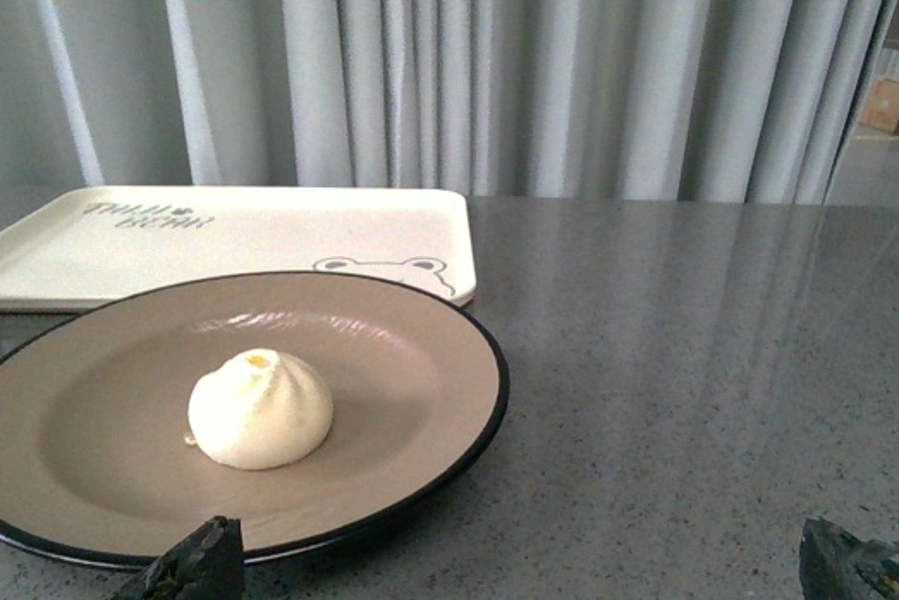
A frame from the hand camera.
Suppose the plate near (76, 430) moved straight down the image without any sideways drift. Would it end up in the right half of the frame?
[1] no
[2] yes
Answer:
[1] no
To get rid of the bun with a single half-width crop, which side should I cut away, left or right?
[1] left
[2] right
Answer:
[1] left
